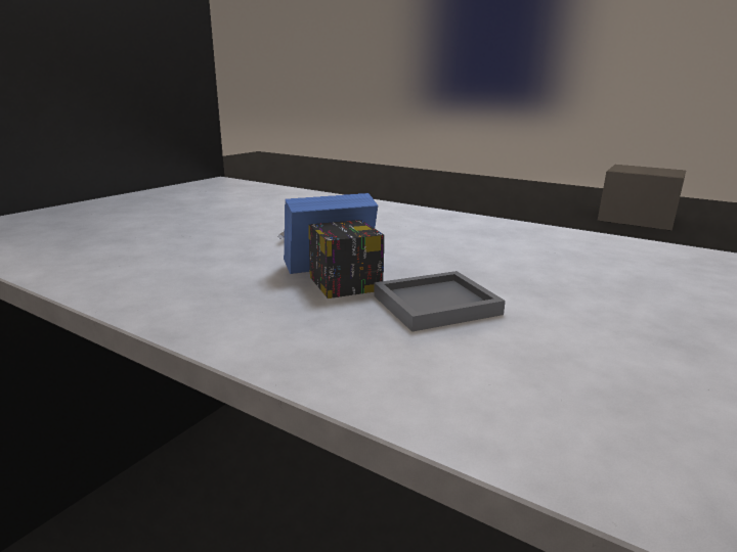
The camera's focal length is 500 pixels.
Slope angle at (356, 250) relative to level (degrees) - 90 deg
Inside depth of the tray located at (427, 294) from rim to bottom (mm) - 8 mm
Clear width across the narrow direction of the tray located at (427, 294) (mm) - 75 mm
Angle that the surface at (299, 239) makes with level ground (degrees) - 75 deg
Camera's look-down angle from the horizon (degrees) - 21 deg
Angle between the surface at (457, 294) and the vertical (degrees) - 90 deg
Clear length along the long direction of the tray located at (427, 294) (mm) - 89 mm
